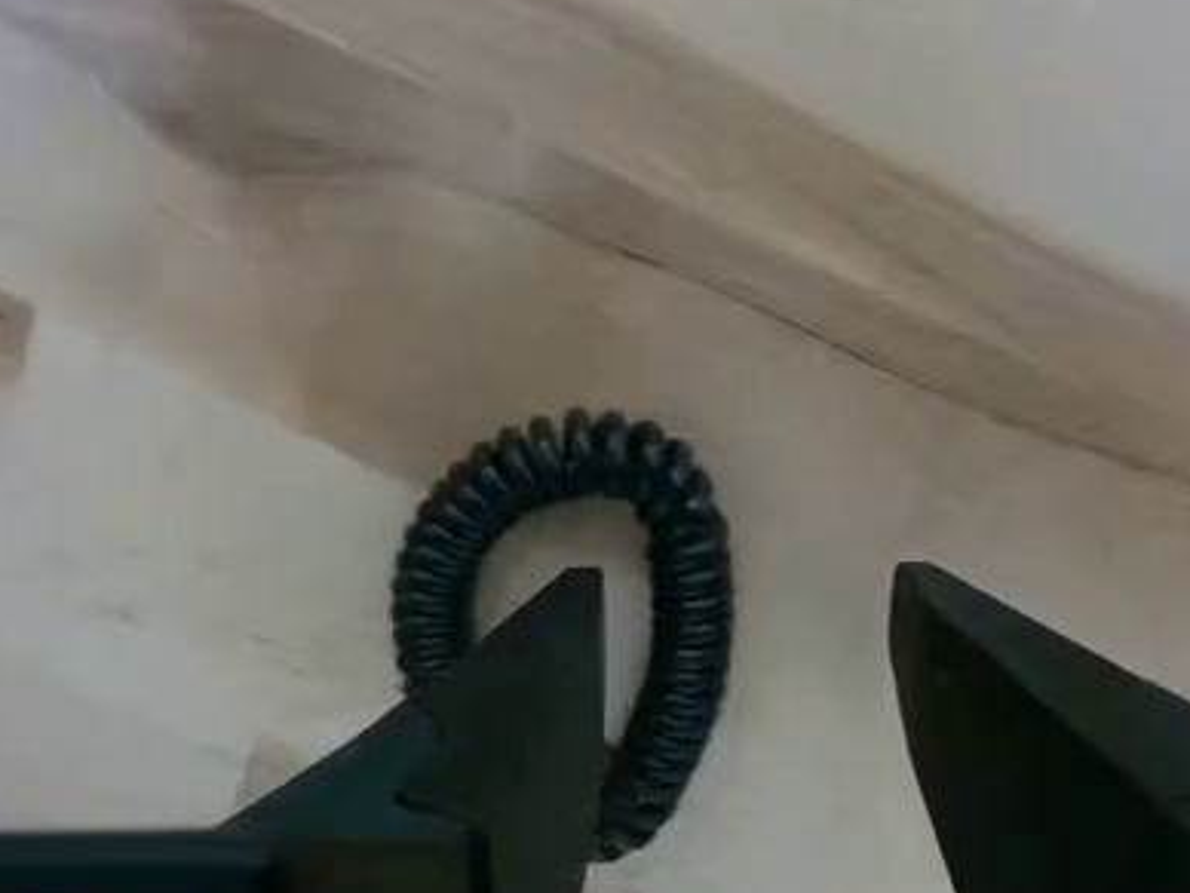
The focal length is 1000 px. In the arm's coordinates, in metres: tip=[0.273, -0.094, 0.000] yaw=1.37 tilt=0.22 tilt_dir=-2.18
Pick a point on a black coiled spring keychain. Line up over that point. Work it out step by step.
Black coiled spring keychain: at (688, 609)
Going straight down, the gripper lands at: (780, 578)
Gap right in the picture: about -0.011 m
Gap up in the picture: about -0.003 m
Picture right, in the arm's axes = (cos(yaw), sin(yaw)) = (cos(1.37), sin(1.37)) = (0.199, 0.980)
Picture up, in the arm's axes = (-sin(yaw), cos(yaw)) = (-0.980, 0.199)
Move = gap right * picture right + gap up * picture up = -0.011 * (0.199, 0.980) + (-0.003) * (-0.980, 0.199) = (0.001, -0.011) m
Goal = tip + move = (0.273, -0.094) + (0.001, -0.011) = (0.274, -0.105) m
Distance to move = sqrt(0.001^2 + (-0.011)^2) = 0.011 m
Already lined up (within 0.02 m)? 0.011 < 0.02, so yes
